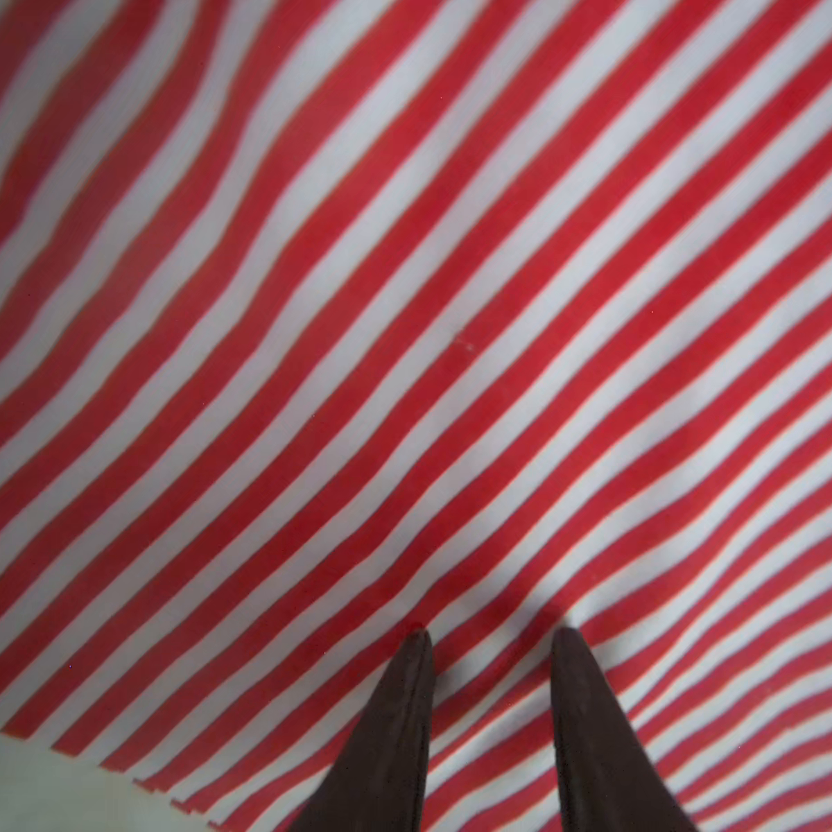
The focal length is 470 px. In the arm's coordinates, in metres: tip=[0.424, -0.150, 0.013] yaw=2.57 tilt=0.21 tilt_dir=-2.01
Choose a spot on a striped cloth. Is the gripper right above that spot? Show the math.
Striped cloth: pixel (336, 322)
Where the gripper would land: (481, 654)
Error right in the picture: about -0.026 m
Error up in the picture: about 0.066 m
Picture right, in the arm's axes = (cos(yaw), sin(yaw)) = (cos(2.57), sin(2.57)) = (-0.841, 0.541)
Picture up, in the arm's axes = (-sin(yaw), cos(yaw)) = (-0.541, -0.841)
Move = error right * picture right + error up * picture up = -0.026 * (-0.841, 0.541) + 0.066 * (-0.541, -0.841) = (-0.014, -0.070) m
Goal = tip + move = (0.424, -0.150) + (-0.014, -0.070) = (0.410, -0.220) m
Distance to move = sqrt((-0.014)^2 + (-0.070)^2) = 0.071 m
Lined up (within 0.02 m)? 0.071 >= 0.02, so no
